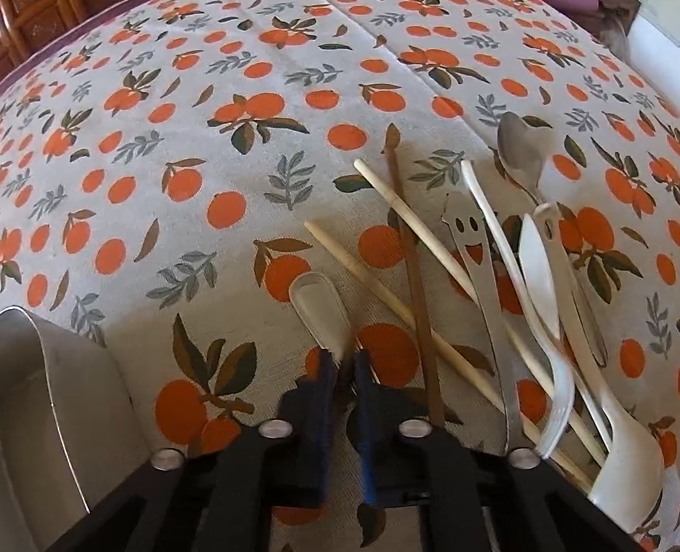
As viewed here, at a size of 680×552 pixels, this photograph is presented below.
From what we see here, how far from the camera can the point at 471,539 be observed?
0.045 m

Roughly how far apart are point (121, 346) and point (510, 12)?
1.479ft

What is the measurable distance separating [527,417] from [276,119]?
20.3 centimetres

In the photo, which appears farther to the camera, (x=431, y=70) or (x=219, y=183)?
(x=431, y=70)

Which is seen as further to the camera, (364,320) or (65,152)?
(65,152)

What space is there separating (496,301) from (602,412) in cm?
7.5

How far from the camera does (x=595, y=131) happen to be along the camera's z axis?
192 millimetres

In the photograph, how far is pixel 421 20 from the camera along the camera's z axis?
0.248 metres

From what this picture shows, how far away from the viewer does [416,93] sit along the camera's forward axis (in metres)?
0.201

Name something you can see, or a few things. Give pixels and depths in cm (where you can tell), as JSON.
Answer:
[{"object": "silver utensil", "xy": [316, 307], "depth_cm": 14.6}, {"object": "metal tray", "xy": [1, 399]}, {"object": "white plastic fork", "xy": [541, 284], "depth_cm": 12.7}, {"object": "dark chopstick", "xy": [412, 273], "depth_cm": 14.9}]

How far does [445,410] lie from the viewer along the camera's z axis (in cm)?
12.8

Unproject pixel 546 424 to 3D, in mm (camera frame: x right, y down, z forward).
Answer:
(84, 61, 117)

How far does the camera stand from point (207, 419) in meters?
0.128

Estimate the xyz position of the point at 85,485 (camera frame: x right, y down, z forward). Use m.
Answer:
(-0.076, 0.062, 0.070)

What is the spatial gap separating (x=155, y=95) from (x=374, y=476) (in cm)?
27.4

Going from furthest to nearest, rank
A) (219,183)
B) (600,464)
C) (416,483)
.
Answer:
1. (219,183)
2. (600,464)
3. (416,483)

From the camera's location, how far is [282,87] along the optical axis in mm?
206

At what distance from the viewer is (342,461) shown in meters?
0.122
